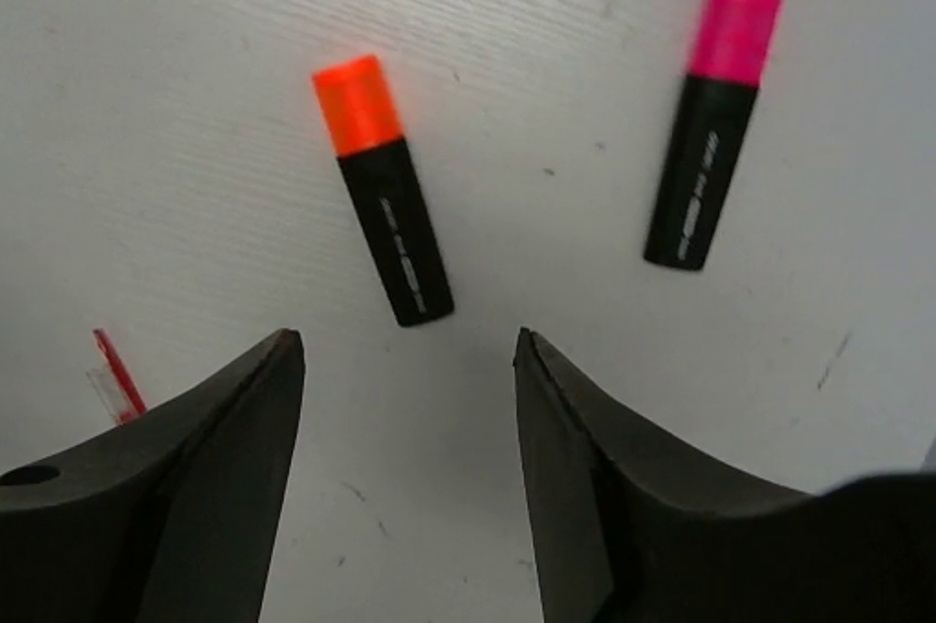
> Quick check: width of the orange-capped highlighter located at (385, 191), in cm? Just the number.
2.7
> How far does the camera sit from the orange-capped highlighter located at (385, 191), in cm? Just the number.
27.3
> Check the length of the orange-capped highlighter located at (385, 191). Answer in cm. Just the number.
10.3
